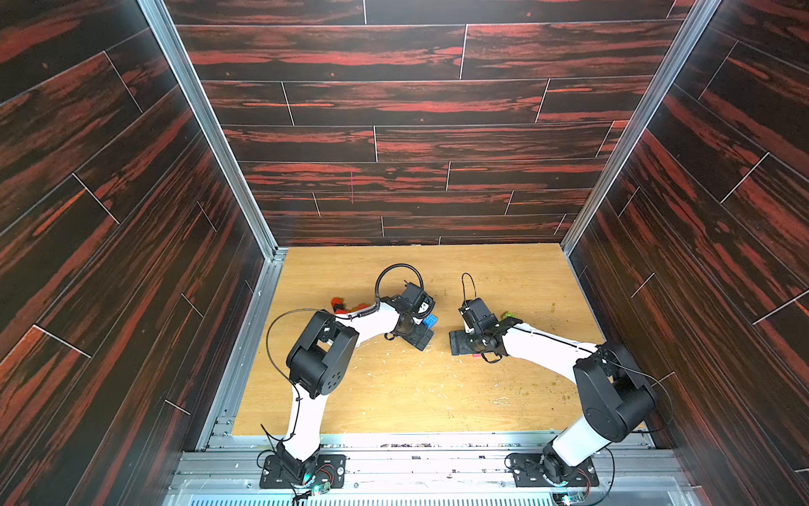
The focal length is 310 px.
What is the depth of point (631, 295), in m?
0.900
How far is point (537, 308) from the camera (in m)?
1.059
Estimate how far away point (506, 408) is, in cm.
85.2
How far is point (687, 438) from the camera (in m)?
0.739
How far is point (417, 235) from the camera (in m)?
1.213
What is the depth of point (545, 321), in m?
1.023
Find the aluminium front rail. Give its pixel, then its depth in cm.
(383, 469), 76.4 cm
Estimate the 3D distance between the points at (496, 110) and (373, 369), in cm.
80.5
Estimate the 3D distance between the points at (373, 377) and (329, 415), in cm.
15.5
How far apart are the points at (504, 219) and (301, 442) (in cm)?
95.7
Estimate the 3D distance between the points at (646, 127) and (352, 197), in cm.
88.1
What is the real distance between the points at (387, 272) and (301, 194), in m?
0.429
